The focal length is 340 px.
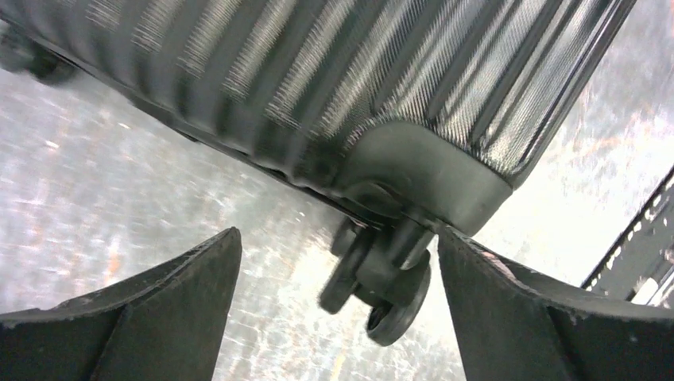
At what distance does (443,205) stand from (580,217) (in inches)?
12.10

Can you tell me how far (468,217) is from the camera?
0.467 ft

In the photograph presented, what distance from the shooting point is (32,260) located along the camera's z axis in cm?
36.6

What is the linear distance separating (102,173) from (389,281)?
345 millimetres

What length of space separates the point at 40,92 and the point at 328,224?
0.330 metres

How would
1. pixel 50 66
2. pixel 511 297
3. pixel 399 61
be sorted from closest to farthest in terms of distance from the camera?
pixel 511 297
pixel 399 61
pixel 50 66

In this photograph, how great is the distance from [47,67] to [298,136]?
0.350m

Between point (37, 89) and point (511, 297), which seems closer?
point (511, 297)

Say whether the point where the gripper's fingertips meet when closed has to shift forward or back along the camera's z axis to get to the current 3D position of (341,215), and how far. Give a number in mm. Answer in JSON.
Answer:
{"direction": "forward", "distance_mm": 213}

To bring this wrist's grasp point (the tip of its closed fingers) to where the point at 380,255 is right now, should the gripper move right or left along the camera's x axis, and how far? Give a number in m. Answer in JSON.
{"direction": "right", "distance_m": 0.019}

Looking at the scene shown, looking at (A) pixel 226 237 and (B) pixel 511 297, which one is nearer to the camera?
(B) pixel 511 297

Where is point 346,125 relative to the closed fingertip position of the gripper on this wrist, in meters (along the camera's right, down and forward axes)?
(0.003, -0.045, -0.013)

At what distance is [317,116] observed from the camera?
0.136m

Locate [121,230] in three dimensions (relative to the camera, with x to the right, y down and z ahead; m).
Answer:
(-0.236, 0.042, 0.364)

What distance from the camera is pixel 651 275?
0.364 metres

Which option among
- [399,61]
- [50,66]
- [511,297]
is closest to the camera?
[511,297]

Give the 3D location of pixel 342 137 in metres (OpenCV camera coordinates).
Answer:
(0.000, -0.022, 0.137)

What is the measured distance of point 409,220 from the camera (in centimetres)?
15.2

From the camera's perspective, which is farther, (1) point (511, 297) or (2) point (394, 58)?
(2) point (394, 58)

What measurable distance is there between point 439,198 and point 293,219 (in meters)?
0.242

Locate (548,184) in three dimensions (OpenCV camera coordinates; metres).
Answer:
(0.217, -0.007, 0.360)

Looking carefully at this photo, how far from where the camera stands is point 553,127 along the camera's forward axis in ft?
0.460

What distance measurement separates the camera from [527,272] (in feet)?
0.309

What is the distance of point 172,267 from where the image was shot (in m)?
0.099

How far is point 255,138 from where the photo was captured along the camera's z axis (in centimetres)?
14.1

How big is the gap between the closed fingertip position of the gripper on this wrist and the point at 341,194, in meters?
0.017

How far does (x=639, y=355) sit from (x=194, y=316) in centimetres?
10.4
